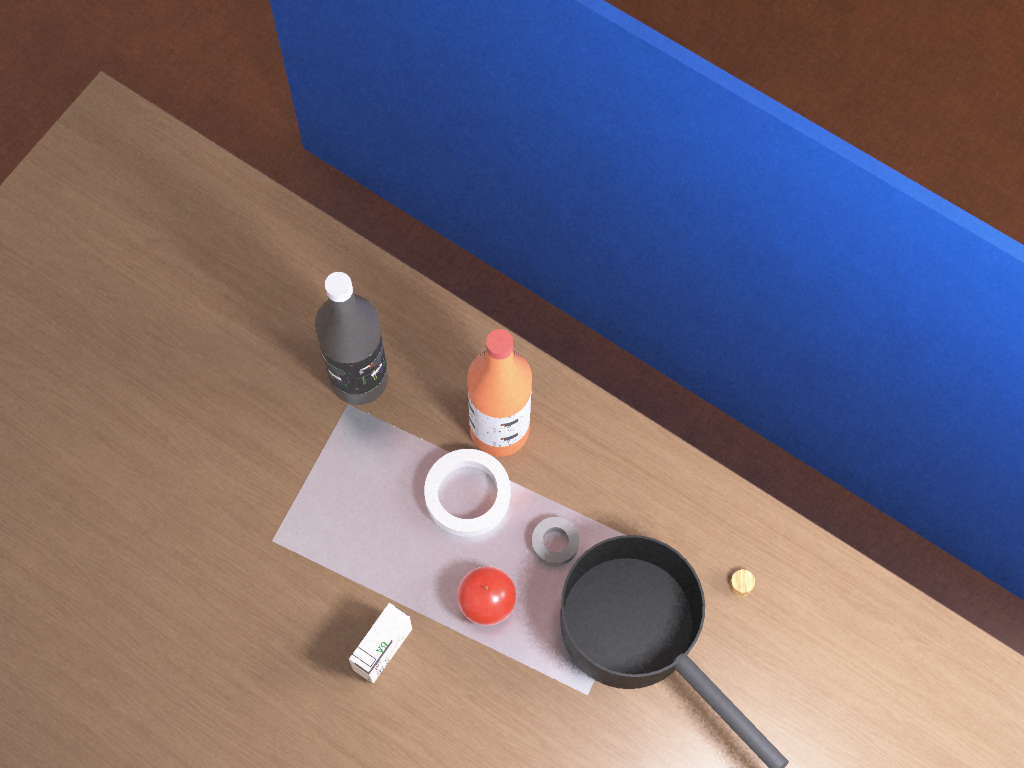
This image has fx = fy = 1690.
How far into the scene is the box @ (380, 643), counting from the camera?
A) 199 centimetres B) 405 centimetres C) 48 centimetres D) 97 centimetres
A
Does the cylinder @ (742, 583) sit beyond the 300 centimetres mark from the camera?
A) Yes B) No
B
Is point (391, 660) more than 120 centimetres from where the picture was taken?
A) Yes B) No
A
